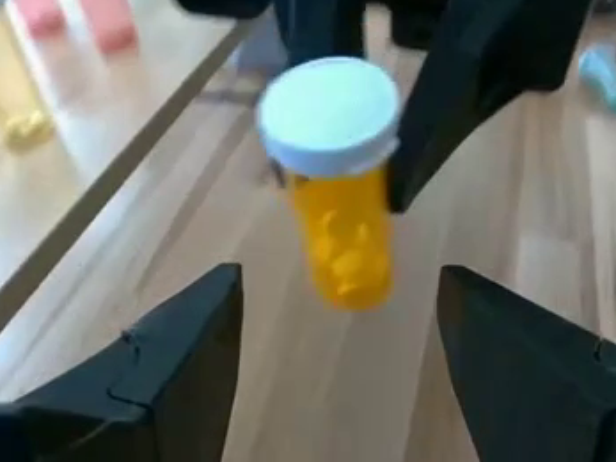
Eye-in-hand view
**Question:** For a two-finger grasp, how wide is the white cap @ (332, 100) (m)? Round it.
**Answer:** My estimate is 0.03m.

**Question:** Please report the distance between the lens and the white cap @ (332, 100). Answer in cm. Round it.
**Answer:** It's 11cm away.

